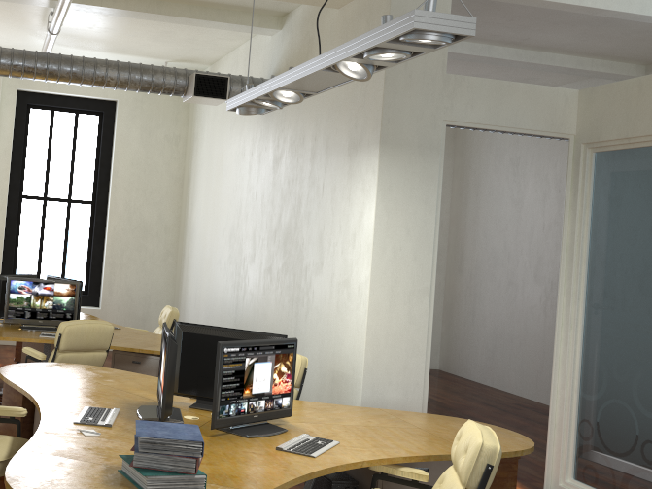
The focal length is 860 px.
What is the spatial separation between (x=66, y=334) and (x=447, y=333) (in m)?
8.73

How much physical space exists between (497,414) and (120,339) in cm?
506

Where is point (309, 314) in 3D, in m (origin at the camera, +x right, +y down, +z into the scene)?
(-0.17, 0.66, 8.36)

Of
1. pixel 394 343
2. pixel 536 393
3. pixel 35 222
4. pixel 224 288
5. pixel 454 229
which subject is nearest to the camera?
pixel 394 343

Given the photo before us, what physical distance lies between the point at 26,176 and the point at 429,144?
14818 millimetres

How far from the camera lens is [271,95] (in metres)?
5.84

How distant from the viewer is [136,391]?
20.2 ft

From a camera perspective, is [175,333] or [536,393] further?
[536,393]

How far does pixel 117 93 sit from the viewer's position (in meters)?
13.2

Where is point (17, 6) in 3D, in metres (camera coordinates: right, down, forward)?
(-3.57, -2.80, 9.56)

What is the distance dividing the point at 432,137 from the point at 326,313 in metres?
1.82

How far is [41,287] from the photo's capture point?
9028 millimetres

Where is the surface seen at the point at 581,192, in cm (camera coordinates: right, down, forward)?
(209, -44, 786)

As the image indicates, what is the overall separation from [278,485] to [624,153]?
4.59 m

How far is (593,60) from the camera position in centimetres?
1125

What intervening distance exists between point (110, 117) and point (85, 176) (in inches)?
313

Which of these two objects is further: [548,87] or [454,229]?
[454,229]

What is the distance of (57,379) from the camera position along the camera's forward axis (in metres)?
6.23

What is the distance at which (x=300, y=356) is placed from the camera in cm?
721

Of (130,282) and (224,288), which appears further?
(130,282)

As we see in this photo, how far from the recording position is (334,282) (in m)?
7.88

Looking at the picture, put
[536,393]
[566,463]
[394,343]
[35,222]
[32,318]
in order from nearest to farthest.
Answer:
[394,343]
[566,463]
[32,318]
[536,393]
[35,222]

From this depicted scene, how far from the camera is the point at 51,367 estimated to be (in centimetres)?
670
